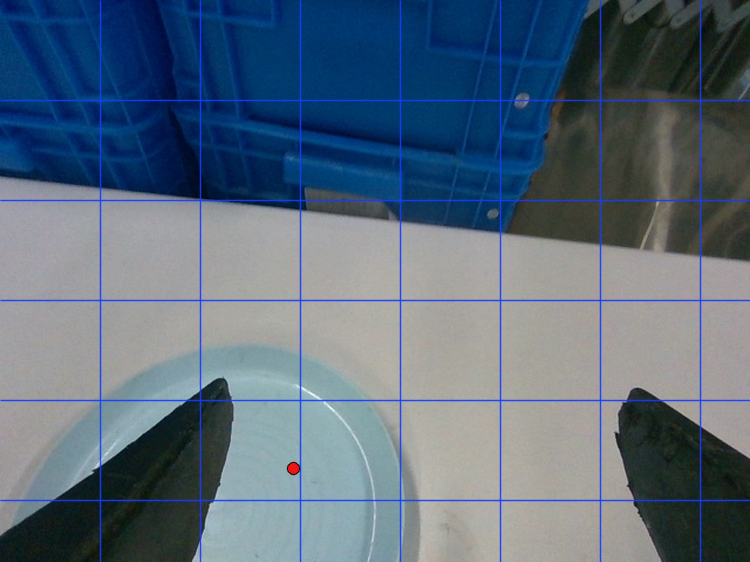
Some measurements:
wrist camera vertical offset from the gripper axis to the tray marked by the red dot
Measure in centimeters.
Jog 14.1 centimetres down.
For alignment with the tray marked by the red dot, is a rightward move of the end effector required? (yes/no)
no
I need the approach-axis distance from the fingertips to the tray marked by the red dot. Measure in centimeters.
I'd say 9.5 centimetres.
